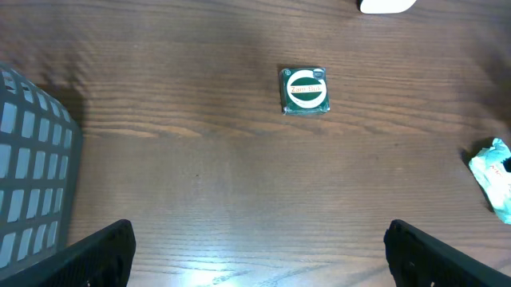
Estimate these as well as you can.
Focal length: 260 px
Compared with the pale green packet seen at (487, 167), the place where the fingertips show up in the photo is lower.
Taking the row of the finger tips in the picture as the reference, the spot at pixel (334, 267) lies below it.
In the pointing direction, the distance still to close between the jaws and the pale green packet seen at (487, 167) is 24.4 centimetres.
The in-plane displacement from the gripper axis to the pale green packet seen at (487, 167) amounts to 32.7 centimetres right and 11.8 centimetres down.
